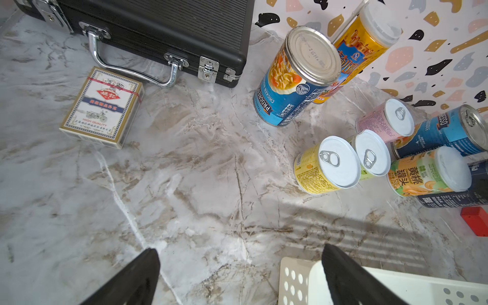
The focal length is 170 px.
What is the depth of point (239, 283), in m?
0.219
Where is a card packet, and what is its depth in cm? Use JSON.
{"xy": [102, 105], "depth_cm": 21.1}
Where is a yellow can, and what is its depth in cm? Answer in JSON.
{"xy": [324, 166], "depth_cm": 23.9}
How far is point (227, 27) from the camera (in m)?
0.252
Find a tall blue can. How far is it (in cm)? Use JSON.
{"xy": [298, 79], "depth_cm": 21.6}
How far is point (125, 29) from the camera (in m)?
0.221
